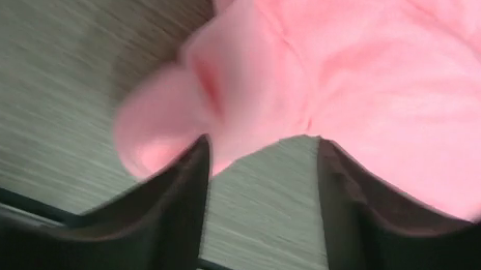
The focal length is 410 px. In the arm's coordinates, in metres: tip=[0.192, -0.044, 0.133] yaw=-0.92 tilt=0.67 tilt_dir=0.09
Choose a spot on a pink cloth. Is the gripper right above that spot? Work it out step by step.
Pink cloth: at (351, 35)
Spot straight below the gripper: (208, 85)
Gap right in the picture ≈ 0.099 m
Gap up in the picture ≈ 0.019 m
Picture right, in the arm's axes = (cos(yaw), sin(yaw)) = (cos(-0.92), sin(-0.92)) = (0.606, -0.796)
Picture up, in the arm's axes = (-sin(yaw), cos(yaw)) = (0.796, 0.606)
Move = gap right × picture right + gap up × picture up = 0.099 × (0.606, -0.796) + 0.019 × (0.796, 0.606) = (0.075, -0.067) m
Goal = tip + move = (0.192, -0.044) + (0.075, -0.067) = (0.267, -0.111) m
Length of the move = √(0.075² + (-0.067)²) = 0.101 m
Lined up (within 0.02 m)? 0.101 ≥ 0.02, so no
